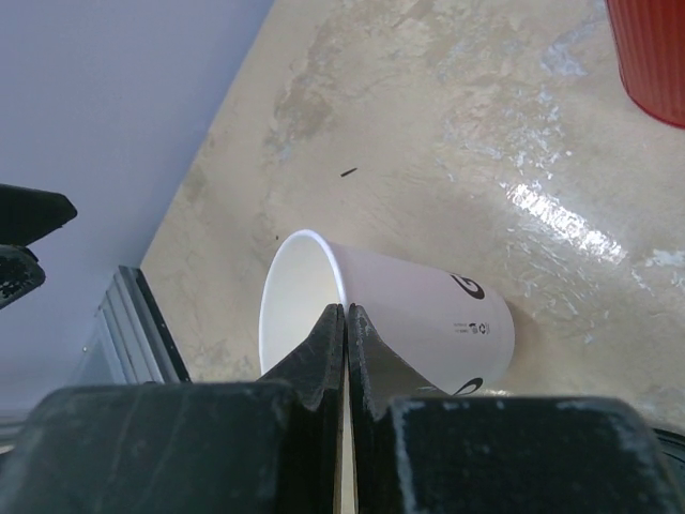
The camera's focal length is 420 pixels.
closest to cam between the cup seen at (417, 322) and the spot at pixel (227, 107)?
Answer: the cup seen at (417, 322)
Does the spot at pixel (101, 215) appear closer to the camera than the spot at pixel (444, 220) in this picture?
Answer: no
Which has the larger depth value, the spot at pixel (306, 39) or the spot at pixel (375, 210)?
Answer: the spot at pixel (306, 39)
does the camera sit more than 30 cm from the spot at pixel (592, 238)
Answer: no
